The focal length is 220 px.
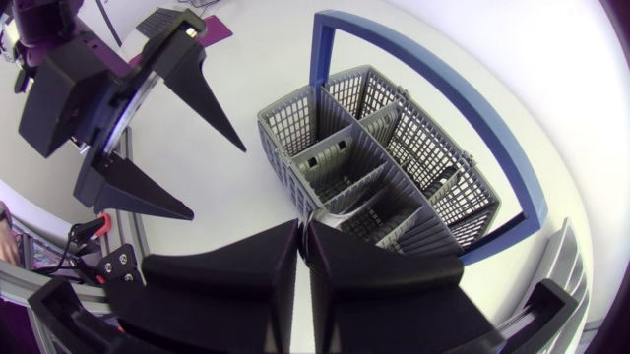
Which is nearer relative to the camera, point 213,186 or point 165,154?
point 213,186

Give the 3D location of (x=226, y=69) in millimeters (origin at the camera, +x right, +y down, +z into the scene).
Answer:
(-174, -212, 438)

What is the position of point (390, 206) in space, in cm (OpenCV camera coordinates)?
(8.2, 4.0, 20.6)

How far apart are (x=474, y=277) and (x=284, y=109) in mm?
343

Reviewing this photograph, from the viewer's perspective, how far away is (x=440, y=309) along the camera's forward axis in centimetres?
3.4

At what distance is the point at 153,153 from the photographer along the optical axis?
340 mm

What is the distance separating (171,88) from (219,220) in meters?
0.215

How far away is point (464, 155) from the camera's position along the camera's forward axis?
0.605 ft

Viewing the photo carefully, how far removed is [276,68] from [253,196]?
27.4 centimetres

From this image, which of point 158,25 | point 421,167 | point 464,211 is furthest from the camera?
point 158,25

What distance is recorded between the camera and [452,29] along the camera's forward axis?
48.2 centimetres

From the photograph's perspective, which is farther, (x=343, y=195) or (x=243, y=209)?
(x=243, y=209)

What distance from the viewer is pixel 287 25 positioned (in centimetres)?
52.4

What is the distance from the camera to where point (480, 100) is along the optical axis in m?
0.087

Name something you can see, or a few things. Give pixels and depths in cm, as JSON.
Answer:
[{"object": "handle", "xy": [325, 49], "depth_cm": 18.0}, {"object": "basket", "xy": [294, 124], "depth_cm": 25.4}]

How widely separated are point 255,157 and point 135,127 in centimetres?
30.9

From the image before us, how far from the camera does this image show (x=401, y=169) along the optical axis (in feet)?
0.585

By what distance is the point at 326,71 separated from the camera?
8.19 inches
